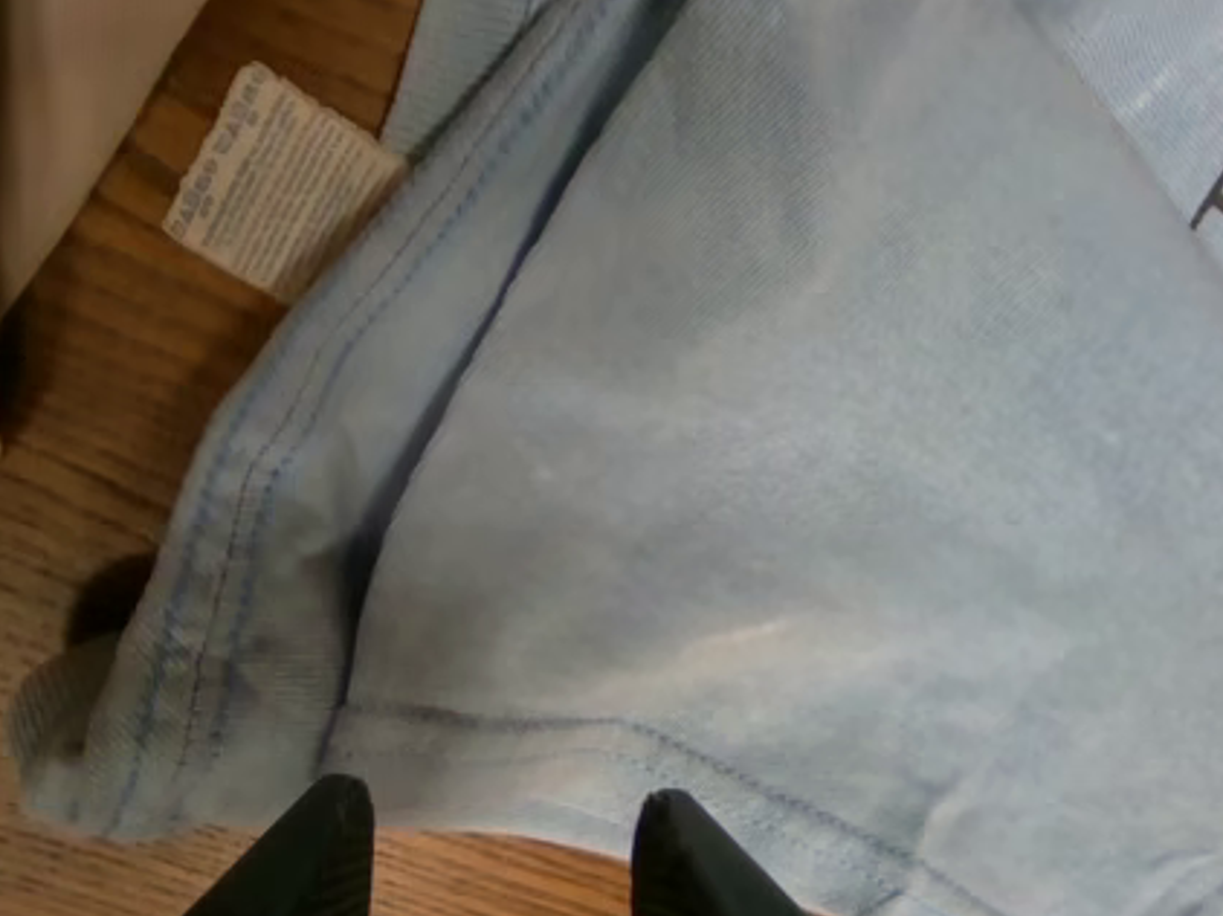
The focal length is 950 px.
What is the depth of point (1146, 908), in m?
0.20
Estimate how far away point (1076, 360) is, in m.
0.16
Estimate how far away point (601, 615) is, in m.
0.15
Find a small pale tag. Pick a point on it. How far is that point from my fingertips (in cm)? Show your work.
Where the fingertips would meet: at (500, 826), depth ≈ 9.5 cm
Small pale tag: at (291, 175), depth ≈ 13.3 cm
Forward = object depth − fingertip depth = 13.3 − 9.5 = 3.8 cm
Right of the fingertips ≈ -3.0 cm
Down from the fingertips ≈ -7.9 cm
Straight-line distance = √(forward² + right² + down²) = √(3.8² + (-3.0)² + (-7.9)²) = 9.3 cm
